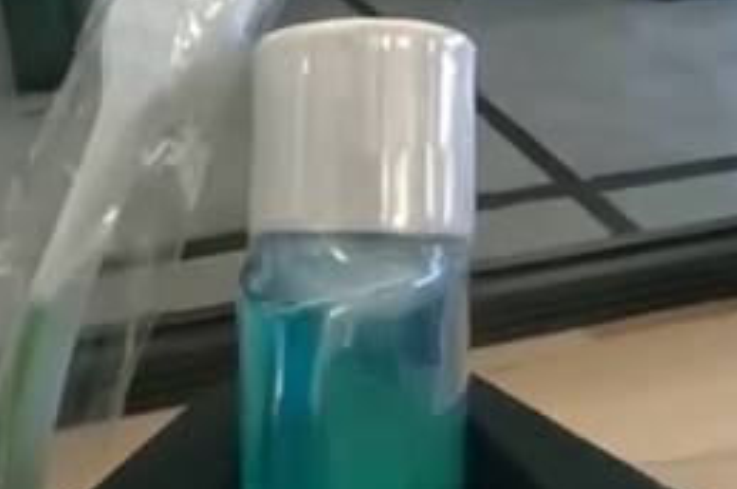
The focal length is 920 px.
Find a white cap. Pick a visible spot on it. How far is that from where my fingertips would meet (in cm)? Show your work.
Where the fingertips would meet: at (353, 414), depth: about 11.0 cm
White cap: at (362, 135), depth: about 8.1 cm
Forward = object depth - fingertip depth = 8.1 - 11.0 = -2.9 cm
Right of the fingertips: about -0.2 cm
Down from the fingertips: about -2.9 cm
Total distance = sqrt(forward^2 + right^2 + down^2) = sqrt((-2.9)^2 + (-0.2)^2 + (-2.9)^2) = 4.1 cm
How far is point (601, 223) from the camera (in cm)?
202.8
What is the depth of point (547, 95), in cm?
262.7
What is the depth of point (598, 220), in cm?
202.9
